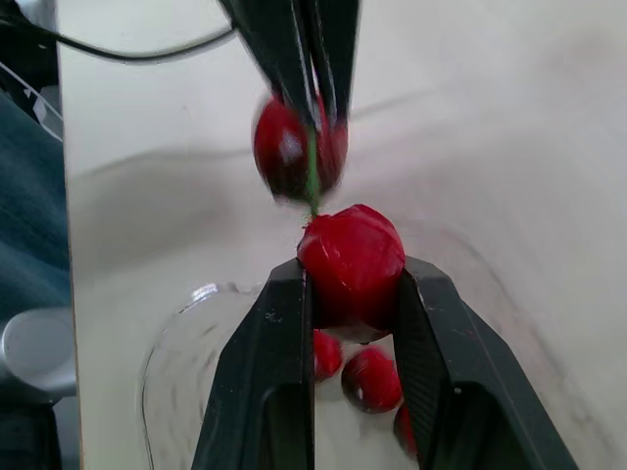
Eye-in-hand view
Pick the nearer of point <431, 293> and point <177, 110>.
point <431, 293>

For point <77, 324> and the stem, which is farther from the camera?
point <77, 324>

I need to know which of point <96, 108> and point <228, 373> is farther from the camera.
point <96, 108>

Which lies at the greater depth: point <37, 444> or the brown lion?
not visible

